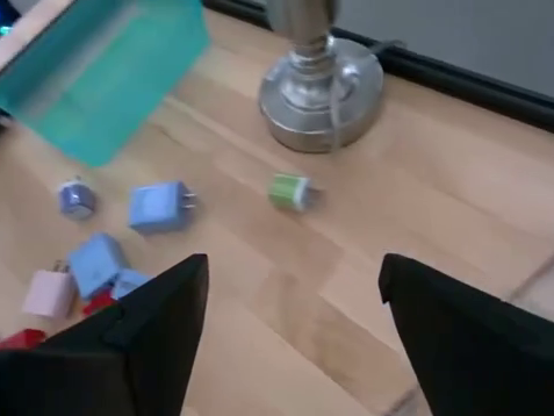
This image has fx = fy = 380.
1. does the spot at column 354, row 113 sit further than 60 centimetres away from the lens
no
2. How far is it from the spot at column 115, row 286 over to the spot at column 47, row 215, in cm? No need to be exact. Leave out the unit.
16
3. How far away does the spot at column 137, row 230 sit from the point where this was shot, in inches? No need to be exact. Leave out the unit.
16
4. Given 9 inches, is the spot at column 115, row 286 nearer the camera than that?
no
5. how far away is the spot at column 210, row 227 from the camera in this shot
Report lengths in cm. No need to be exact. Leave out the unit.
39
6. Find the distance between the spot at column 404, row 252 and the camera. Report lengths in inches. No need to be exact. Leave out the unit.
13
